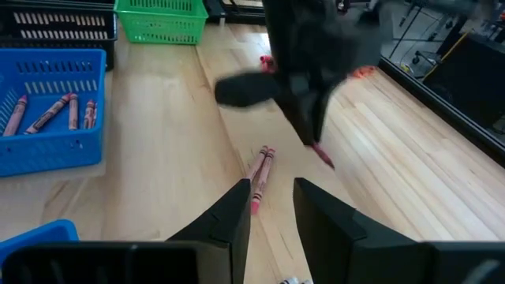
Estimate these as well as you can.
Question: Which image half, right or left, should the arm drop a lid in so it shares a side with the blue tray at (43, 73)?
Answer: Left

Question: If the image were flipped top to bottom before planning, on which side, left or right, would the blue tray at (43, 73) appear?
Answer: Left

